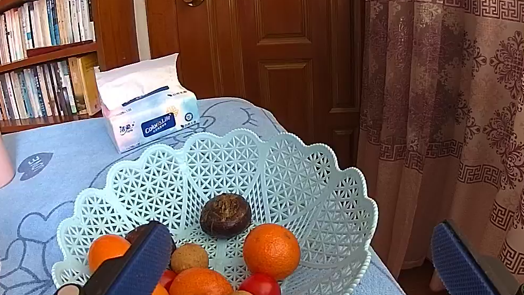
Which is nearer to us in this shot, the tissue pack located at [146, 104] or the dark fruit located at [226, 215]?
dark fruit
Confirm or deny: the dark fruit located at [226, 215] is wider than 2 cm. Yes or no?
Yes.
Depth to the basket located at [294, 186], please. In centimeters, please. Number only.
26.8
The basket located at [294, 186] from the tissue pack located at [146, 104], distance? In centimeters, please. Number only.
25.1
